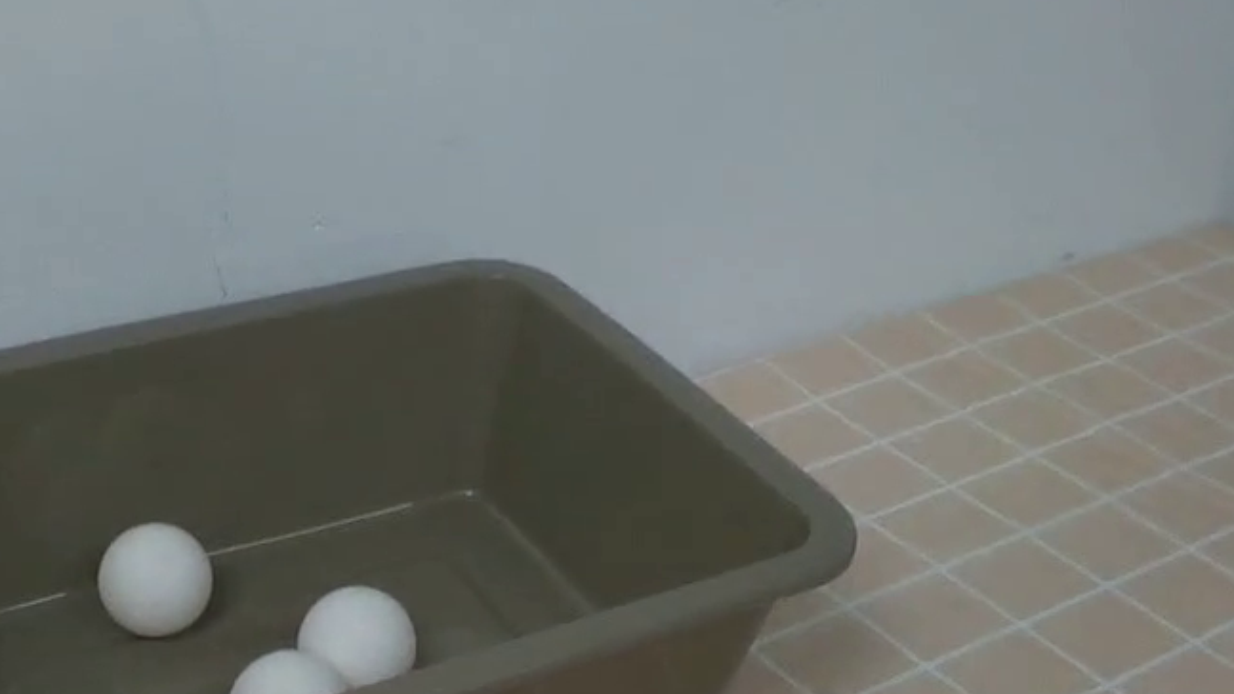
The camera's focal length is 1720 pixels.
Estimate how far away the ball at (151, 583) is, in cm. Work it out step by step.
True size ≈ 4.0 cm
Endpoints: (115, 620), (196, 539)
Size in pixels = √((196 − 115)² + (620 − 539)²) = 115 px
Distance = focal length × true size ÷ size in pixels = 1720 × 4.0 ÷ 115 = 59.8 cm
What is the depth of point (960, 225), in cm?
82.9
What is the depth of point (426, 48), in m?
0.634
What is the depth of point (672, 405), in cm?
59.1
